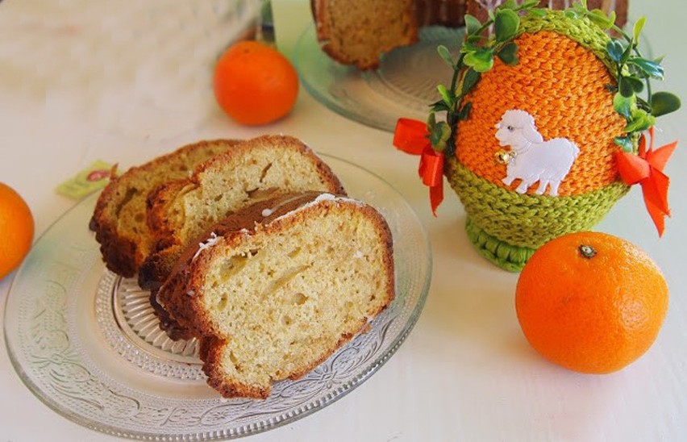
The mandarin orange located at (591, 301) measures 64 mm across.
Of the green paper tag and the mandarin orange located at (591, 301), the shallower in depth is the mandarin orange.
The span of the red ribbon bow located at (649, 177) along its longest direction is 45 mm.
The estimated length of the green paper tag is 34 mm.
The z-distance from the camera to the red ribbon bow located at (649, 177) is 484 mm.
